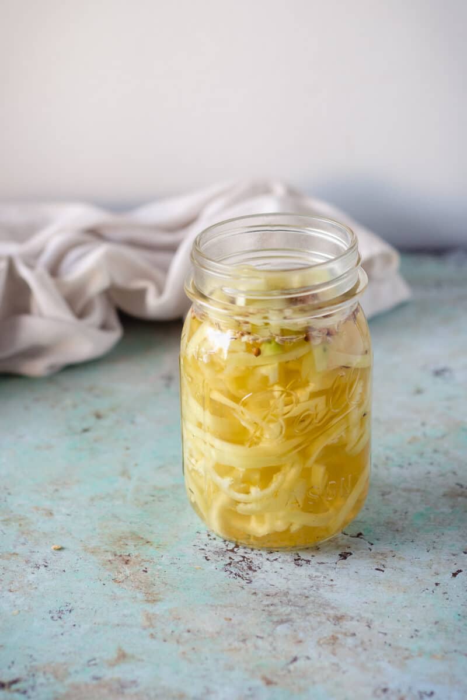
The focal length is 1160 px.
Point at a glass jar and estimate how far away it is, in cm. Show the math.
Pixel: (275, 379)
Endpoints: (275, 214), (275, 547)
Apparent size = 547 - 214 = 333 px
Physical size ≈ 13.9 cm
Depth = focal length * physical size / apparent size = 1160 * 13.9 / 333 = 48.4 cm
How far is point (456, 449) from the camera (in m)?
0.576
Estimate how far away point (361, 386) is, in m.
0.494
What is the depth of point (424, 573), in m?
0.494
